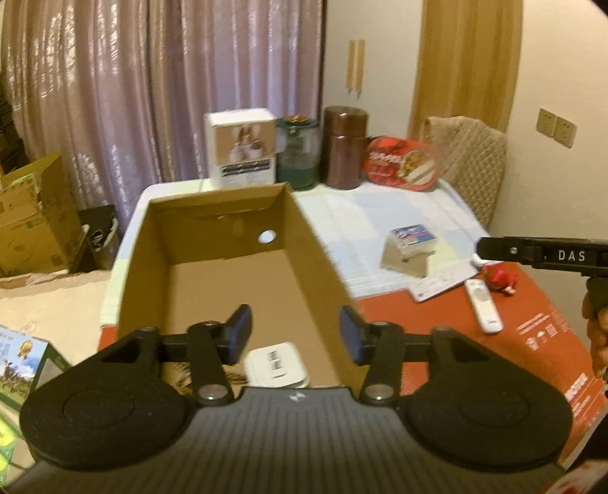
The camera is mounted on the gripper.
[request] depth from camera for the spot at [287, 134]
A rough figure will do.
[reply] 0.59 meters
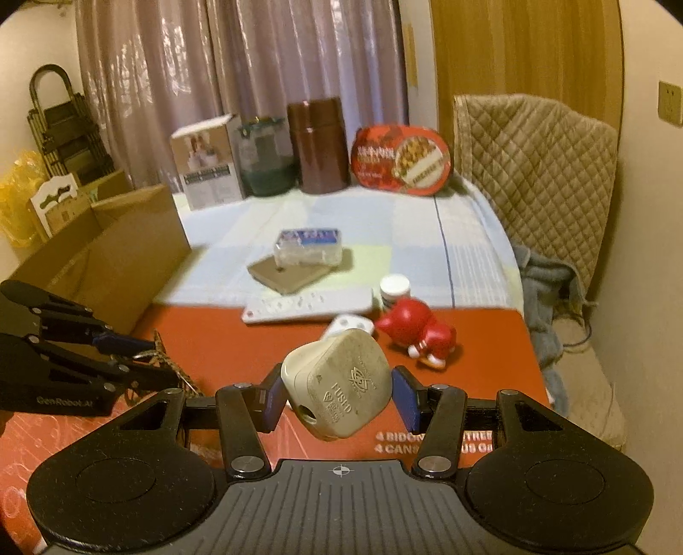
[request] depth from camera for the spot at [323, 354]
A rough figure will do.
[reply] 0.12 meters
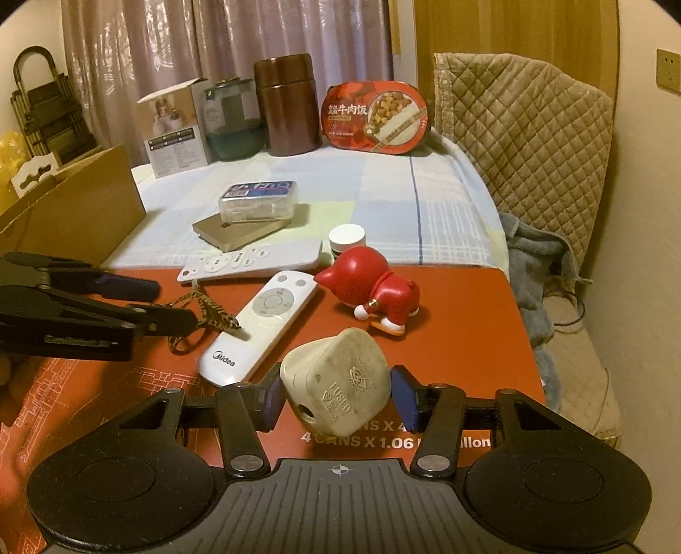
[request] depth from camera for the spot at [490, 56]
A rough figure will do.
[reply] 0.42 meters
